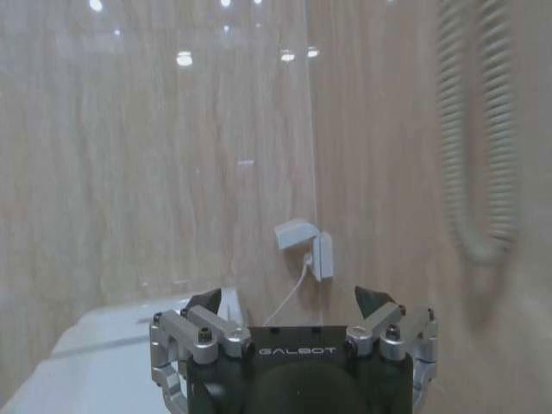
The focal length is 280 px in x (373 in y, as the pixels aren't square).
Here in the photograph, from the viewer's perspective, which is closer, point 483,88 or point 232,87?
point 483,88

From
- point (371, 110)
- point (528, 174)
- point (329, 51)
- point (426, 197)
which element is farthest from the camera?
point (329, 51)

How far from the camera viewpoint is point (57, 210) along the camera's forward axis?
771 mm

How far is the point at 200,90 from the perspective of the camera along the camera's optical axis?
2.660 feet

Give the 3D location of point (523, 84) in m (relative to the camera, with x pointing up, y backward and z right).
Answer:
(0.081, -0.233, 0.209)

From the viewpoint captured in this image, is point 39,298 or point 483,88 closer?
point 483,88

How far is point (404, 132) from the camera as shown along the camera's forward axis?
41.1 centimetres

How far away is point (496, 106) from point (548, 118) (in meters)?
0.037

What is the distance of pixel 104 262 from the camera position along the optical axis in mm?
789

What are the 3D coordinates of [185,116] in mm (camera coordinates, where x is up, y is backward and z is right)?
(207, -806, -268)

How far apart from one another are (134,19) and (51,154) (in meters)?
0.372

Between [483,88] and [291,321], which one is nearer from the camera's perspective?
[483,88]

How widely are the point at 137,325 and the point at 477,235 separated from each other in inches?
23.42

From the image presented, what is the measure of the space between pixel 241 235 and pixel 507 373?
0.657 meters

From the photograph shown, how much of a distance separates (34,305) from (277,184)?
72.9 cm

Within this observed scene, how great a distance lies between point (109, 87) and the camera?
2.563 feet

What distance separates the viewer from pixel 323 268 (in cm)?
75.1

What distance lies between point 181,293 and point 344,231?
49.1 cm

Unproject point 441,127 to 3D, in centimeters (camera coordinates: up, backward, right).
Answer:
(7.8, -33.9, 20.1)

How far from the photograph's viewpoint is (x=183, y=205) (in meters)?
0.811

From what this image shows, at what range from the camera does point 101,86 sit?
2.555 feet

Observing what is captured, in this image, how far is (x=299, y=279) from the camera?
852 millimetres

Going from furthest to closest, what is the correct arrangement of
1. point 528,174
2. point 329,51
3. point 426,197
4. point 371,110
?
point 329,51 → point 371,110 → point 426,197 → point 528,174
